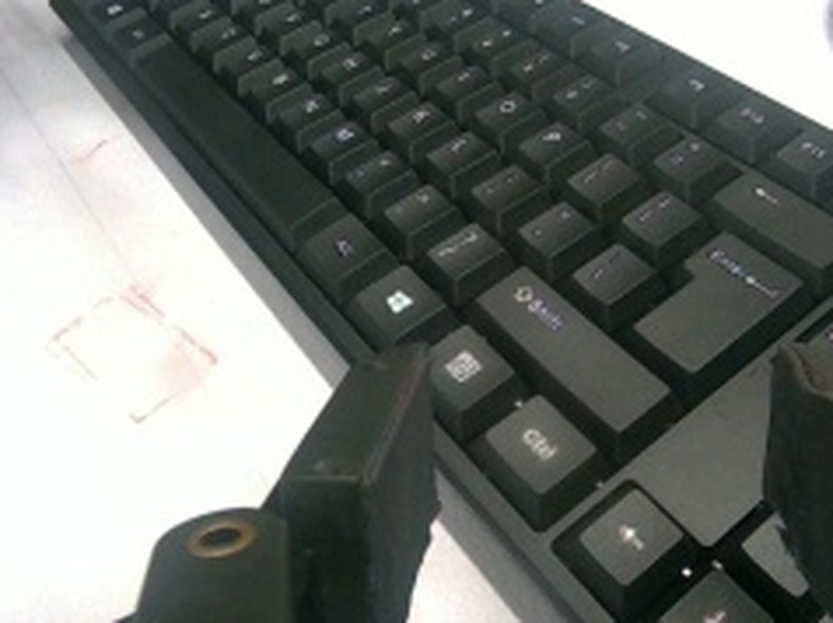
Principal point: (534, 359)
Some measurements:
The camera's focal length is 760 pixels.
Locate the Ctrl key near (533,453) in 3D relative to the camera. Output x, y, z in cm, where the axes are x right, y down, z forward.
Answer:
0.0, 1.7, 14.0
